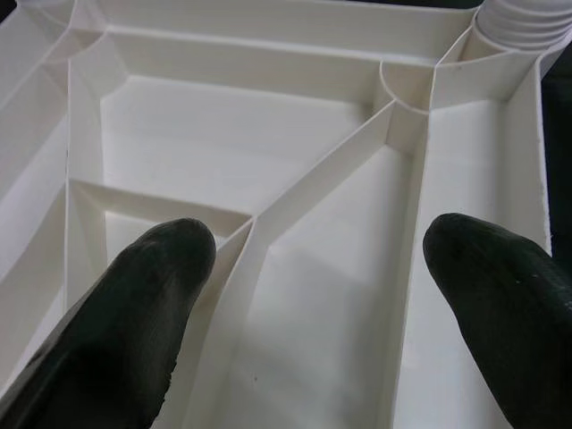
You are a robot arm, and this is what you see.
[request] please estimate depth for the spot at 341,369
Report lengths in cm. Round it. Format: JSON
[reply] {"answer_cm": 16}
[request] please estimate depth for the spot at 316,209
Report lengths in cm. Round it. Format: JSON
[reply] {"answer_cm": 21}
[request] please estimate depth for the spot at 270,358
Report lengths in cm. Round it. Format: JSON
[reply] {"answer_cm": 17}
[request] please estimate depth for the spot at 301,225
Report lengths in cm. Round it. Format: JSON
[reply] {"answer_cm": 20}
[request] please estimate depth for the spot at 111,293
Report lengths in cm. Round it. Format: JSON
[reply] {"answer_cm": 6}
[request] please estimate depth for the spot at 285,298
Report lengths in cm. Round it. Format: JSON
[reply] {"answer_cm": 18}
